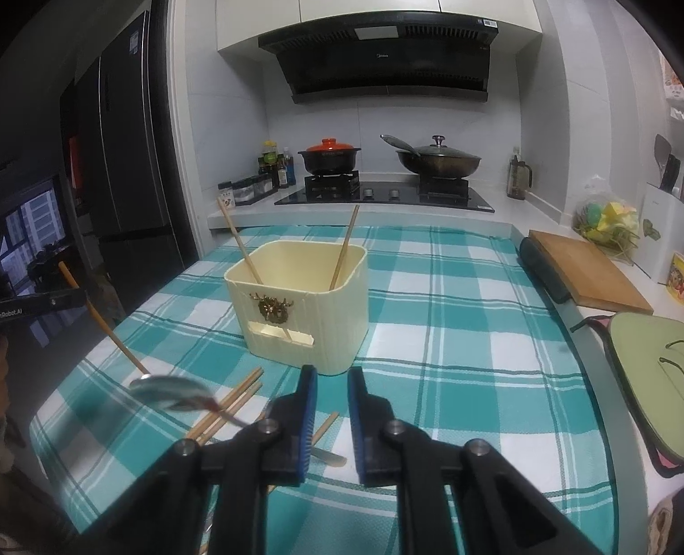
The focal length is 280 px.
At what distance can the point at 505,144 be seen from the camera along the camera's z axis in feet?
3.282

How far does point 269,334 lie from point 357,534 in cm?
25.5

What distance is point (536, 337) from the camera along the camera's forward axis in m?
0.345

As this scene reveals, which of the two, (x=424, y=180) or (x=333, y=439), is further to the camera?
(x=424, y=180)

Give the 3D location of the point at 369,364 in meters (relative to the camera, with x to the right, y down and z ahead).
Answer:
(0.036, 0.112, 0.339)

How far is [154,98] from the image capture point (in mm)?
650

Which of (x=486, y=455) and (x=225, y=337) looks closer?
(x=486, y=455)

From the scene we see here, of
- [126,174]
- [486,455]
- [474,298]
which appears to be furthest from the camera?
[126,174]

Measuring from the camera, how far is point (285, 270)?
420 millimetres

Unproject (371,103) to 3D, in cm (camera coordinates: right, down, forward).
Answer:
(14.4, -82.0, 109.5)

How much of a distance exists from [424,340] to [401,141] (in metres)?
0.600

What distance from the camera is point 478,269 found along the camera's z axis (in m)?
0.543

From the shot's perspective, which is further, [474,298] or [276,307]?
[474,298]

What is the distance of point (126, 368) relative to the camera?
333 mm

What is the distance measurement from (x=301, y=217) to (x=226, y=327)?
1.632 feet

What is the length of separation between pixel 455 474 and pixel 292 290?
0.240 meters

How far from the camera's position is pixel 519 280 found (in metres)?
0.502

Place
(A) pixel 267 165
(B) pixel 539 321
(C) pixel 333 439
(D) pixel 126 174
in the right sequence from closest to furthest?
(C) pixel 333 439 → (B) pixel 539 321 → (D) pixel 126 174 → (A) pixel 267 165

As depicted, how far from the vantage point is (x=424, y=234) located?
728 millimetres

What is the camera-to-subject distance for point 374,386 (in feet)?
1.005

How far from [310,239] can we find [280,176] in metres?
0.667

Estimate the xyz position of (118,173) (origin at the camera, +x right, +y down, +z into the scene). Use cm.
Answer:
(-101.5, -51.1, 87.9)

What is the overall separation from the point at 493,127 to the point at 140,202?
159.6cm
